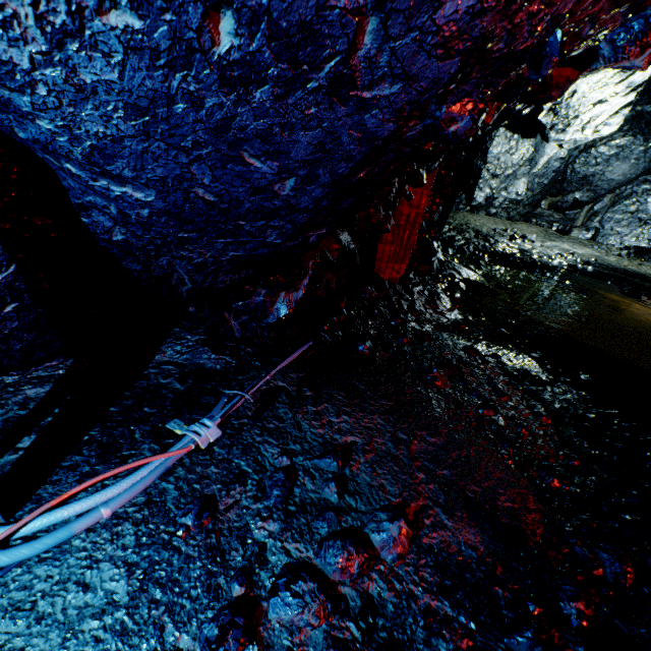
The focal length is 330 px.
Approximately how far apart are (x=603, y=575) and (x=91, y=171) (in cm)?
375

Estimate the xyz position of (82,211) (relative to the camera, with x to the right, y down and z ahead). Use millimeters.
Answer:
(-1320, -623, 1771)

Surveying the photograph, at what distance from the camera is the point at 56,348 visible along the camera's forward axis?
2691 millimetres

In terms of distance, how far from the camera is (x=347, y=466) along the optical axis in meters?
2.52

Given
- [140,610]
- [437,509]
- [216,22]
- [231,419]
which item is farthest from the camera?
[231,419]

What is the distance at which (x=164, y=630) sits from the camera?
5.16ft

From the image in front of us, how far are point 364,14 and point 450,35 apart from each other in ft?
0.80

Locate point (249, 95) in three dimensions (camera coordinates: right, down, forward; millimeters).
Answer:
(-244, -742, 1048)

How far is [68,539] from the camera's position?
1.81 m

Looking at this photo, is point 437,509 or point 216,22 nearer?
point 216,22

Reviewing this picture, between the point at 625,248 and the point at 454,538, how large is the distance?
46.1 feet

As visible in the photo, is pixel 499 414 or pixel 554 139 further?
pixel 554 139

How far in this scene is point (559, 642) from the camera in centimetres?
180

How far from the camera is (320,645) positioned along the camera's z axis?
163cm

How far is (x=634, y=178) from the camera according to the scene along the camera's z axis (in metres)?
11.5

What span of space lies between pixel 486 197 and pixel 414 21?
12694 mm

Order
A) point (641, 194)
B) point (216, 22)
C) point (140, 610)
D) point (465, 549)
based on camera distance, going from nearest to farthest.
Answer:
point (216, 22) < point (140, 610) < point (465, 549) < point (641, 194)

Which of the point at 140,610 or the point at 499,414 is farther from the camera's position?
the point at 499,414

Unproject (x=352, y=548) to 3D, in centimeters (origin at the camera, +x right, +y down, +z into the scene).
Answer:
(16, 131, 191)

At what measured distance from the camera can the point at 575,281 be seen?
8.58 m

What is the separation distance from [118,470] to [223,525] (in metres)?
0.77

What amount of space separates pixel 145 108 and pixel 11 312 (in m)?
1.94

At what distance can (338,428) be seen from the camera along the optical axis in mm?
2844
